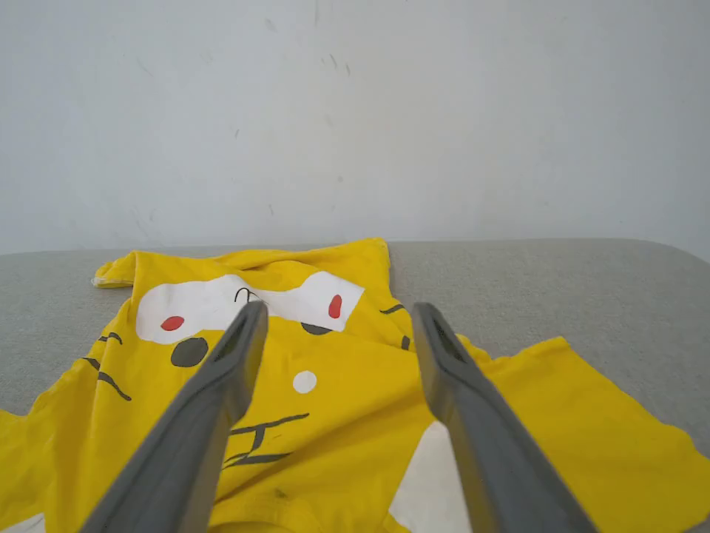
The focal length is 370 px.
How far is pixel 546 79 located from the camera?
0.475 meters

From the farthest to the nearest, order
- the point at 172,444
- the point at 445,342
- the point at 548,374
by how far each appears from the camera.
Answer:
the point at 548,374 → the point at 445,342 → the point at 172,444

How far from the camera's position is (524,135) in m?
0.515

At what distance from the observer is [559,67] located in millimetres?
467

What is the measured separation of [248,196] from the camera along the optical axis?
609 mm

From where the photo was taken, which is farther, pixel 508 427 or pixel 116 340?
pixel 116 340

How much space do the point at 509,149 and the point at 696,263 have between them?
0.845ft

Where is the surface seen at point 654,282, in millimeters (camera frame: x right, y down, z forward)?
(291, 16, 359)

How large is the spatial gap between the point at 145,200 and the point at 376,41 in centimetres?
46.8

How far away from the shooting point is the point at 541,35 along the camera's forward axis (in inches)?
17.73

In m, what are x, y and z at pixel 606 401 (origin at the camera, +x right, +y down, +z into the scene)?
(0.161, 0.087, 0.236)

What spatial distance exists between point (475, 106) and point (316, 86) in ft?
0.726

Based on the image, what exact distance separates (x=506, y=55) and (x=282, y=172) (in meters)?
0.350

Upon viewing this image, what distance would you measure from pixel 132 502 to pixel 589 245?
1.602ft

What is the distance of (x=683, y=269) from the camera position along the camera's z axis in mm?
384

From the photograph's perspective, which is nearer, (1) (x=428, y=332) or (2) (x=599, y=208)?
(1) (x=428, y=332)

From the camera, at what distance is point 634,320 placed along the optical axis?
308 millimetres

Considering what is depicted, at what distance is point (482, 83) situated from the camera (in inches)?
19.13

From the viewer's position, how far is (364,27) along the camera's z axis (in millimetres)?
463

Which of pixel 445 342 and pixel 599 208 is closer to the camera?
pixel 445 342

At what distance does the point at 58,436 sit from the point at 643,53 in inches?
27.57

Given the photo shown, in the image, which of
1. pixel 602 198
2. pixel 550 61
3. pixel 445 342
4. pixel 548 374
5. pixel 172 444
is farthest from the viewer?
pixel 602 198

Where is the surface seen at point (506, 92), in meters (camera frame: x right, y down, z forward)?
(0.202, -0.232, 0.488)
